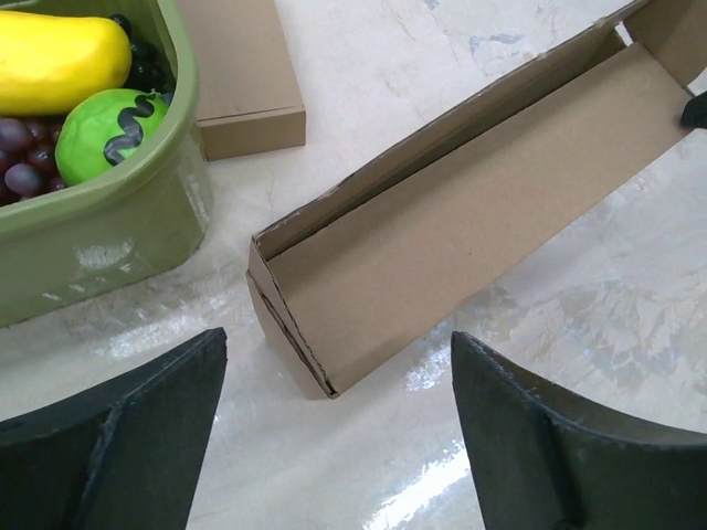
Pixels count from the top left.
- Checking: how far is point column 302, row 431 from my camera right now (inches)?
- Approximately 12.7 in.
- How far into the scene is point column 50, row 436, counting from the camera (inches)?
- Approximately 2.5 in.
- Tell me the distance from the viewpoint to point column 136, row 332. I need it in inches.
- Approximately 13.0 in.
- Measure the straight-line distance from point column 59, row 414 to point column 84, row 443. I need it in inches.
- Approximately 0.4 in.
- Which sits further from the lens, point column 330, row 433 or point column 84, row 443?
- Point column 330, row 433.
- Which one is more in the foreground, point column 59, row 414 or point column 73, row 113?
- Point column 59, row 414.
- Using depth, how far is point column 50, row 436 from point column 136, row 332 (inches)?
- Approximately 11.7 in.
